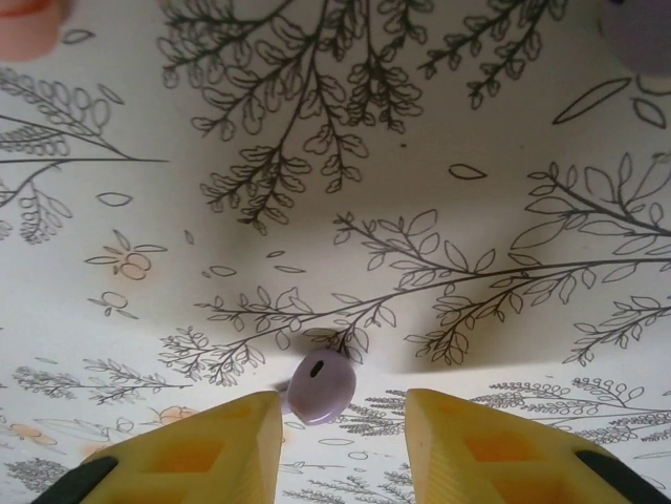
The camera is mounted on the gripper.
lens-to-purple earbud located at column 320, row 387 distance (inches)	3.5
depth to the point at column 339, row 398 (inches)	3.5
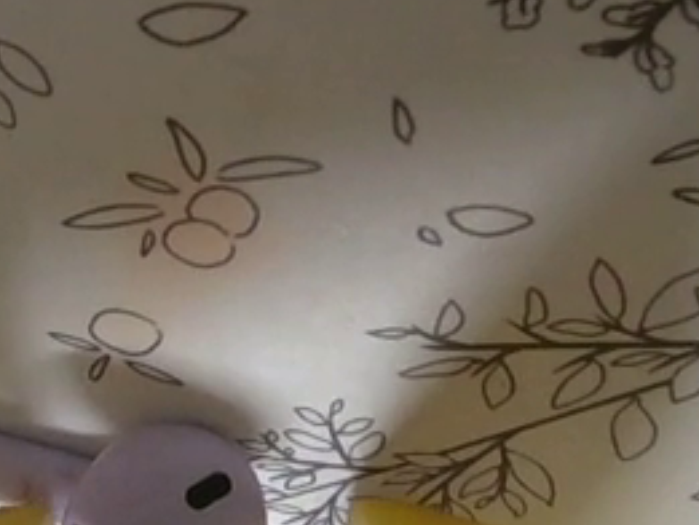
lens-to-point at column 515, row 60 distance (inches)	2.4
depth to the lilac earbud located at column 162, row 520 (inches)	3.3
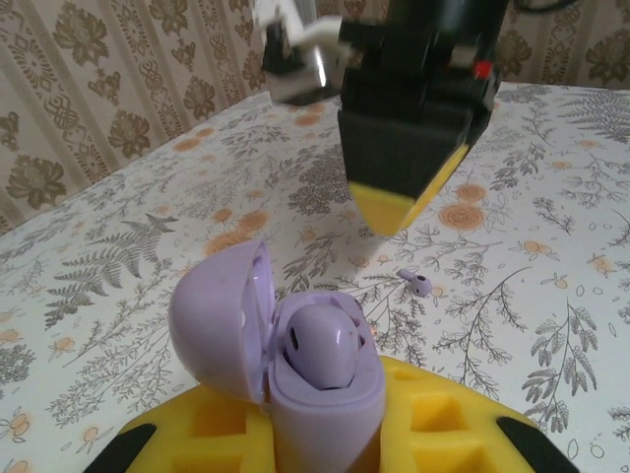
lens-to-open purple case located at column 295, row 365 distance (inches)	2.5
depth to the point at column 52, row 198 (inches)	20.2
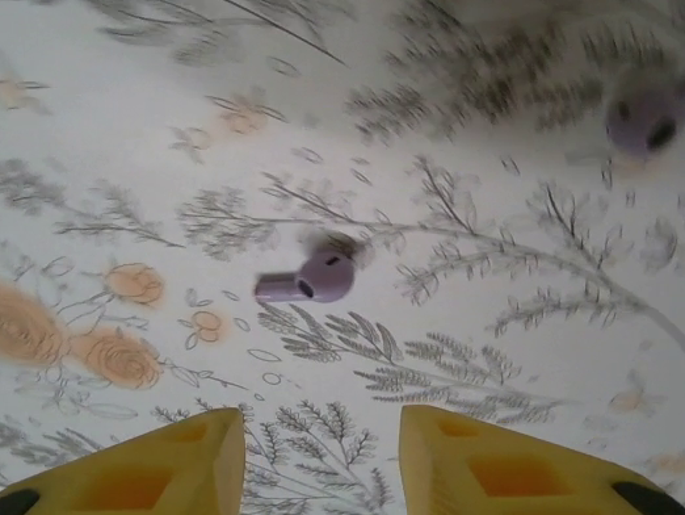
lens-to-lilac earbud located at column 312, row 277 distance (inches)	5.5
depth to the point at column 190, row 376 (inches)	7.3
